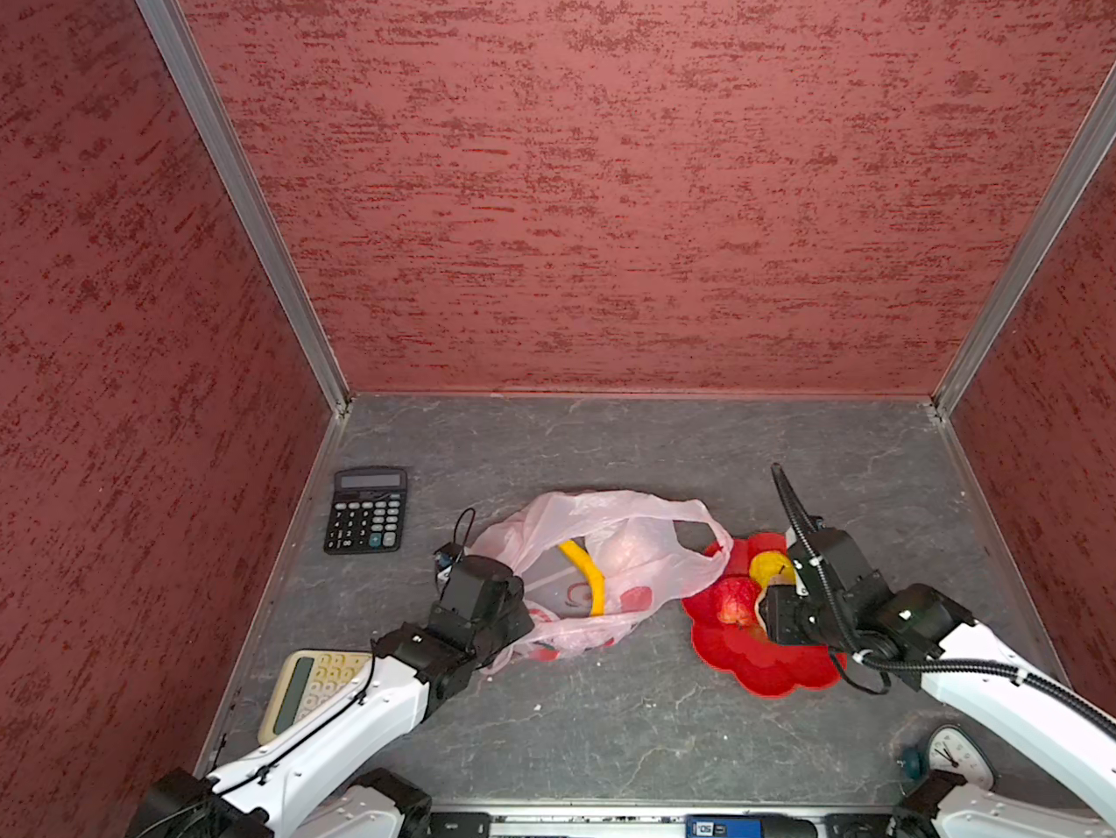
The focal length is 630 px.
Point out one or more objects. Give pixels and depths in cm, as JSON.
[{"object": "black calculator", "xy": [367, 512], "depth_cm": 103.9}]
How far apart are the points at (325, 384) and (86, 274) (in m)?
0.548
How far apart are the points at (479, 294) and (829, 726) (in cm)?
86.1
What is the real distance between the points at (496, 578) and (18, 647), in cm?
44.6
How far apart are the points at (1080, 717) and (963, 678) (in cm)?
7.9
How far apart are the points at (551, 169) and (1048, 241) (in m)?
0.775
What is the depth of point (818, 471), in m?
1.136
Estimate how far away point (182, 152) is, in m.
0.831
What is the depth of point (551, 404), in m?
1.234
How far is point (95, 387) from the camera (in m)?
0.685
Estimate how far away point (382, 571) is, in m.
1.002
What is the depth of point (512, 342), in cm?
117.3
